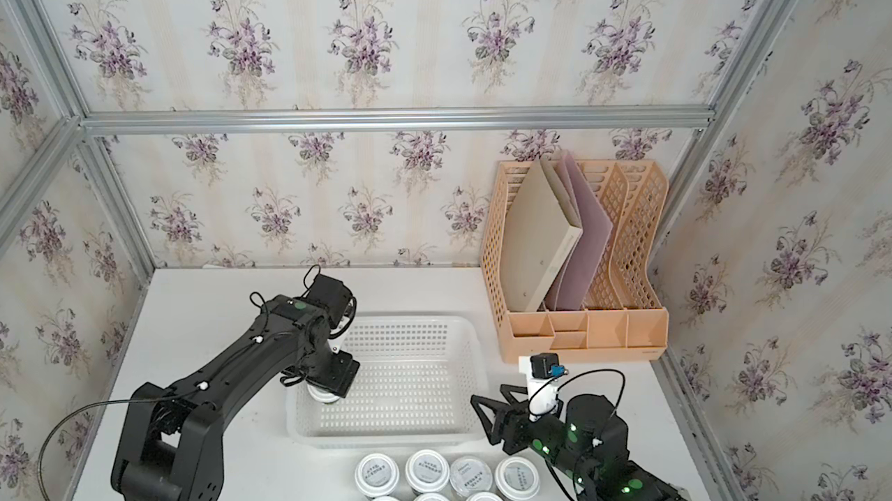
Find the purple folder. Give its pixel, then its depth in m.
(569, 292), 1.065 m
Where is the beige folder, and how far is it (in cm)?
(538, 220), 101.3 cm
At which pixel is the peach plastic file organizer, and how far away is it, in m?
(567, 246), 0.901 m
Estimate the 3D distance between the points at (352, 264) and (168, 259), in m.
0.45
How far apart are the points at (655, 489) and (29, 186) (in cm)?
98.0
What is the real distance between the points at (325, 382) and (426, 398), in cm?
26.5
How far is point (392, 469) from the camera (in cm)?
83.3
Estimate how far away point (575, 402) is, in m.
0.63
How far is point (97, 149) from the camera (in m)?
0.99
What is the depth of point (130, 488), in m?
0.50
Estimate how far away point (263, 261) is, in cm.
125.3
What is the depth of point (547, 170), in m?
0.99
